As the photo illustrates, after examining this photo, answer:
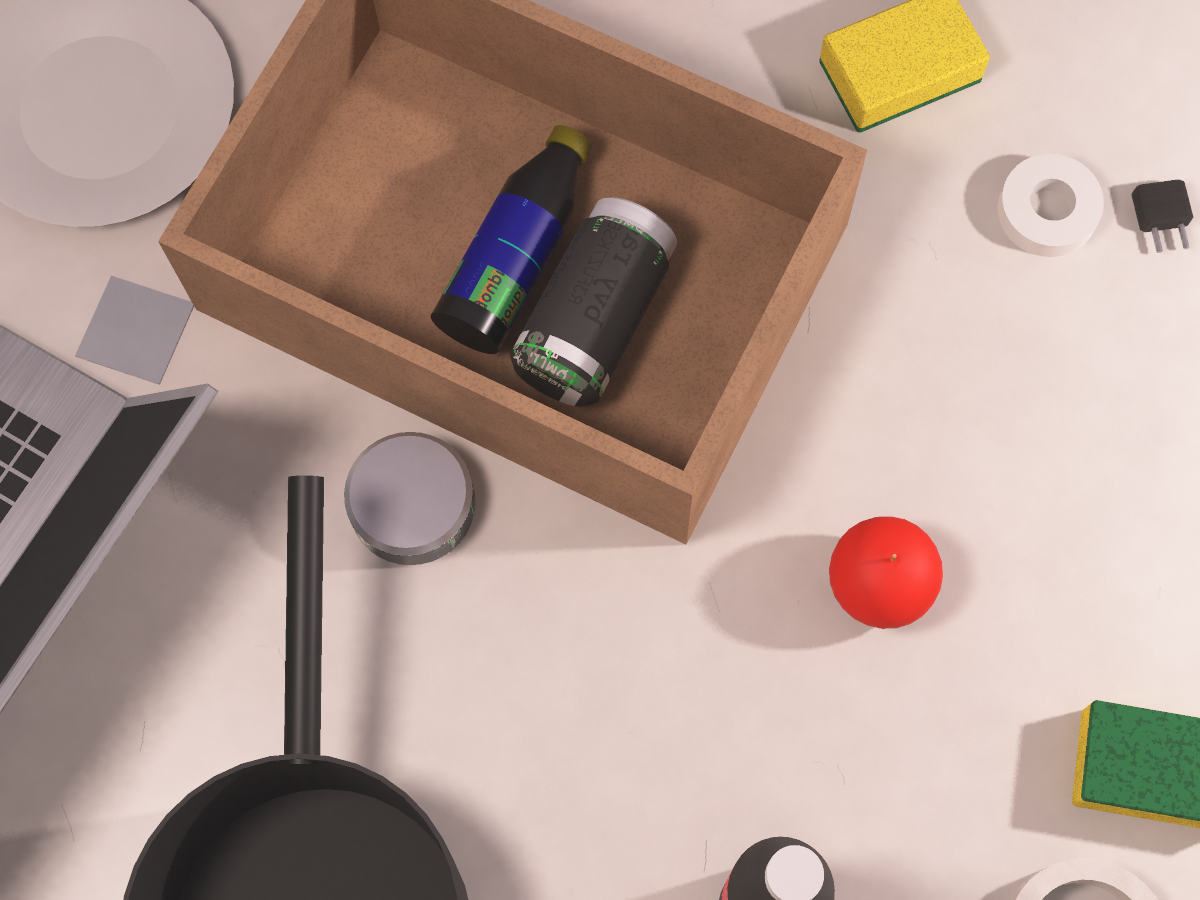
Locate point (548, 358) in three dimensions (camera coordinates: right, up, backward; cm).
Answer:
(-3.4, 6.0, -130.7)

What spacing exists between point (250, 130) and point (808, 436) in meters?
0.425

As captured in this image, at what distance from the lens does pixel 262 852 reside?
50.37 inches

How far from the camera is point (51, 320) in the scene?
1.394 metres

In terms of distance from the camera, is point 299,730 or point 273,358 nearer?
point 299,730

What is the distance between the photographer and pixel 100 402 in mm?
1363

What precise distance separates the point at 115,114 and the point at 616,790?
0.602 meters

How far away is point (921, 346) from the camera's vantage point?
1.382m

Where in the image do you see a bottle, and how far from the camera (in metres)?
(513,245), 1.349 metres

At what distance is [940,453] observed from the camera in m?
1.358

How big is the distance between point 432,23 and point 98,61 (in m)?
0.251

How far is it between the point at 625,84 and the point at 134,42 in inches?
14.75

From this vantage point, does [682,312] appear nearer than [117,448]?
No

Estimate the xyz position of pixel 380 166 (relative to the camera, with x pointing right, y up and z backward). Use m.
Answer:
(-0.156, 0.202, -1.423)

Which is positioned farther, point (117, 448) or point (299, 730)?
point (117, 448)

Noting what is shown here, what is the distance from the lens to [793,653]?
1318 mm

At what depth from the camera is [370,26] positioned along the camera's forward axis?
1.434 meters

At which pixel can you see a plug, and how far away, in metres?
[1163, 209], 1.392 metres

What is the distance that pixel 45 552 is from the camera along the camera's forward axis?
125.7 centimetres
